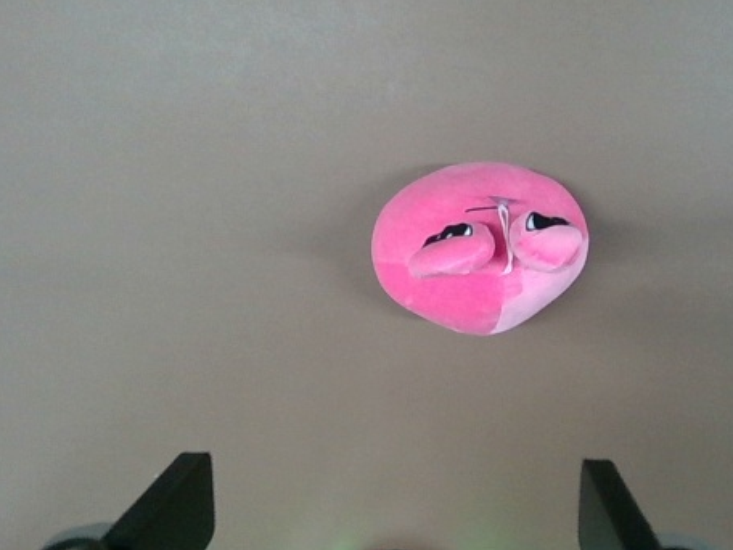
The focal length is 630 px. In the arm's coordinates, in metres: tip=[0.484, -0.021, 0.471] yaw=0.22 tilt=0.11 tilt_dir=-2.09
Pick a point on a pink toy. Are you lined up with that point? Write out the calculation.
Pink toy: pixel (479, 245)
Going straight down, the gripper lands at: (452, 272)
Offset right in the image: about 0.021 m
Offset up in the image: about 0.027 m
Image right, in the arm's axes = (cos(yaw), sin(yaw)) = (cos(0.22), sin(0.22)) = (0.976, 0.218)
Image up, in the arm's axes = (-sin(yaw), cos(yaw)) = (-0.218, 0.976)
Move = offset right * image right + offset up * image up = 0.021 * (0.976, 0.218) + 0.027 * (-0.218, 0.976) = (0.015, 0.031) m
Target = tip + move = (0.484, -0.021) + (0.015, 0.031) = (0.499, 0.010) m
Distance to move = sqrt(0.015^2 + 0.031^2) = 0.034 m
Lined up (within 0.02 m)? 0.034 >= 0.02, so no
